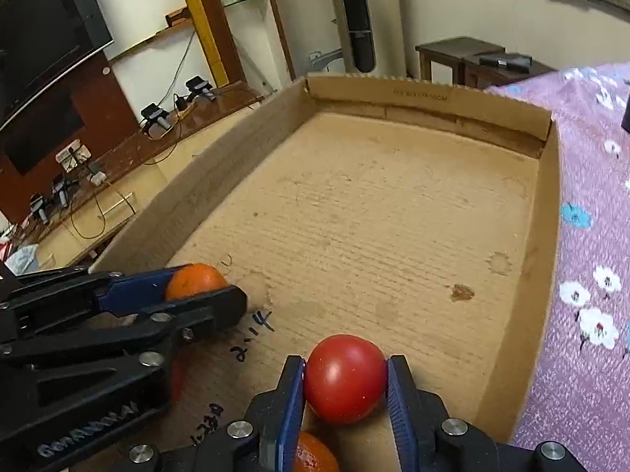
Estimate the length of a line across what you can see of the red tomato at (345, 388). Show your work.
Real size ≈ 3.2 cm
Opposite edges: (345, 334), (345, 423)
Apparent size = 423 - 334 = 89 px
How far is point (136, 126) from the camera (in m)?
1.478
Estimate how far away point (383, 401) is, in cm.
12.6
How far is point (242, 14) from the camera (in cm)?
133.2
